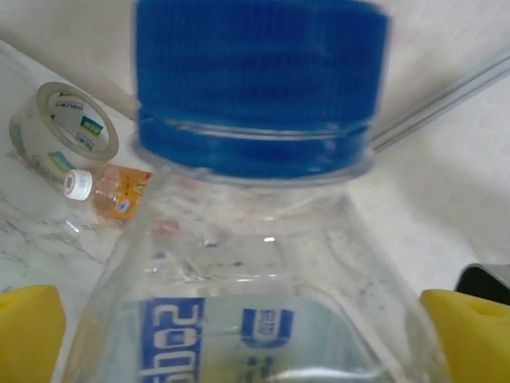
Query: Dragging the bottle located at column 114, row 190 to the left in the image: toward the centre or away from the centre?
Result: away from the centre
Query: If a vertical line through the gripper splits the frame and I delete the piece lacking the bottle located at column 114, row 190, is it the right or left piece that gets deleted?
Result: right
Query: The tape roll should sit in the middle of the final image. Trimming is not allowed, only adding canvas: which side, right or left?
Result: left
